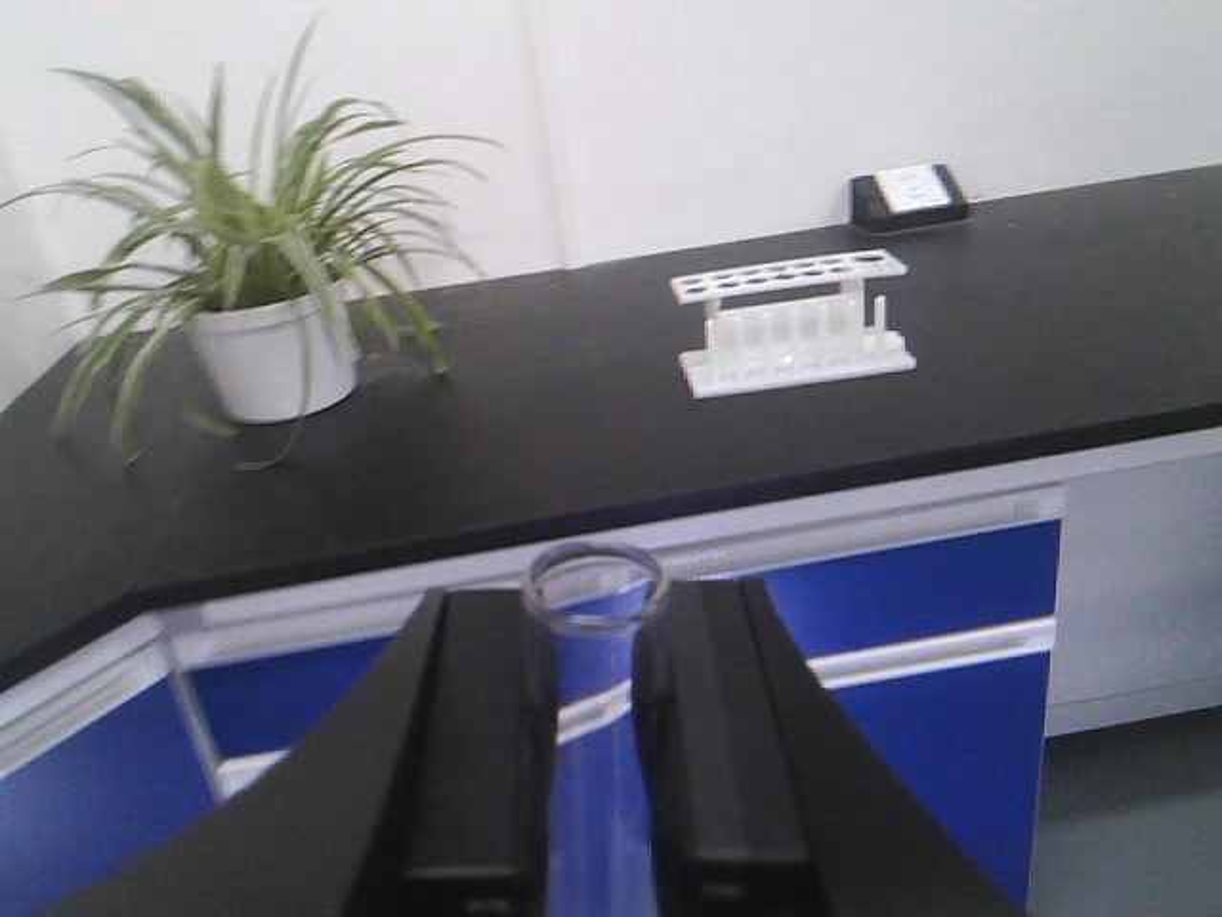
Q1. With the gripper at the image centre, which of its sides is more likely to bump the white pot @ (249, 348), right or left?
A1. left

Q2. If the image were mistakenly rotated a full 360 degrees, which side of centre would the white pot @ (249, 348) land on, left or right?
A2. left

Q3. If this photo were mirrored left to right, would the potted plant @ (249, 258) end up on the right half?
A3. yes

